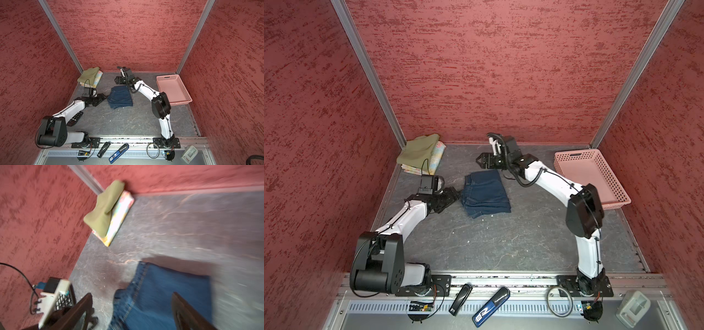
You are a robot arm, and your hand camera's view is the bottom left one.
I need to know whether the floral skirt at (121, 213) is less than 210 millimeters from the hand's fingertips.
No

What is the fingertip distance to the olive-green skirt at (105, 212)?
Distance is 359 millimeters.

